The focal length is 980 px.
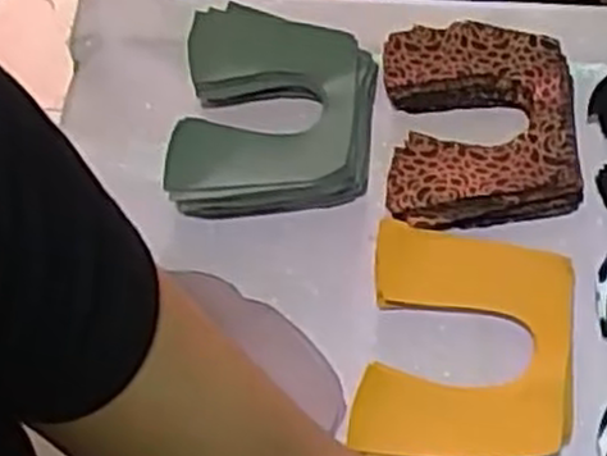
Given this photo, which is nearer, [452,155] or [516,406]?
[516,406]

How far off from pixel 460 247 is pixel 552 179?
0.260ft

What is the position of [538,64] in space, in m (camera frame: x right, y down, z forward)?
(0.170, -0.118, 0.696)

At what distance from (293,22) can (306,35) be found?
0.048 feet

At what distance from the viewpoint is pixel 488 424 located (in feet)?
1.893

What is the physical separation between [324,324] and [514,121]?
213mm

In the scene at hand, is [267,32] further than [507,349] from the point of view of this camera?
Yes

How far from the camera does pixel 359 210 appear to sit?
0.689 meters

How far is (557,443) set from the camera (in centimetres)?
57.0

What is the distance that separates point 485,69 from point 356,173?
0.130 m

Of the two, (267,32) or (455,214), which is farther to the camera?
(267,32)

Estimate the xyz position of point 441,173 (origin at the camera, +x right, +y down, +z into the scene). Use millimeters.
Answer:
(94, -37, 665)

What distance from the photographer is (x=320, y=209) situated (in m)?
0.689

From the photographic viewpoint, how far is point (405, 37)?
2.363ft

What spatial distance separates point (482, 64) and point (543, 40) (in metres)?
0.047

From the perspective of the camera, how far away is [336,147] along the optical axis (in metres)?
0.658

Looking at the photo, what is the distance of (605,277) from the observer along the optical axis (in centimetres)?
62.2

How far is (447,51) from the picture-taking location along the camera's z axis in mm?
712

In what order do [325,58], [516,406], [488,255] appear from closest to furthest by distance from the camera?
[516,406], [488,255], [325,58]

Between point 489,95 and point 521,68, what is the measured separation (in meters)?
0.031

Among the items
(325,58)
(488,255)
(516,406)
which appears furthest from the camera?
(325,58)

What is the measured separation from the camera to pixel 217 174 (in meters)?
0.672

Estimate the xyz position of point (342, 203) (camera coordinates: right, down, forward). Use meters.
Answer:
(0.028, -0.018, 0.685)
